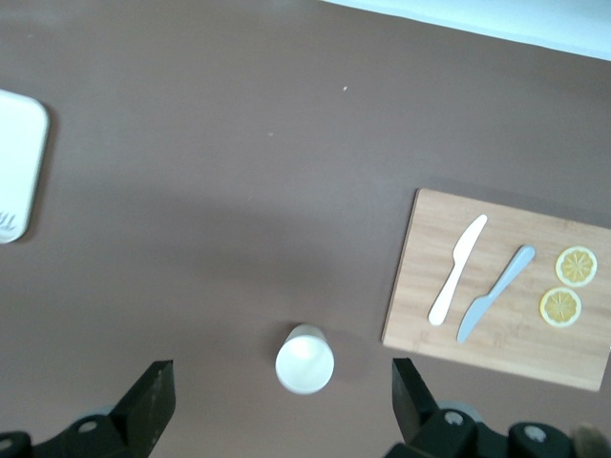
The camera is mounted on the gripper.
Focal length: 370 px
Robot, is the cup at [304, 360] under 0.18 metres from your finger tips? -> No
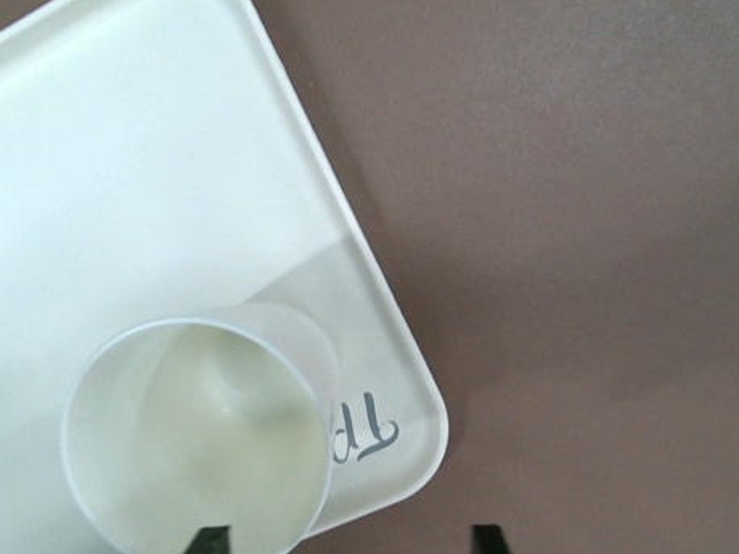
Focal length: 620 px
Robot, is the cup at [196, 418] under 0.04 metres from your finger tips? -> No
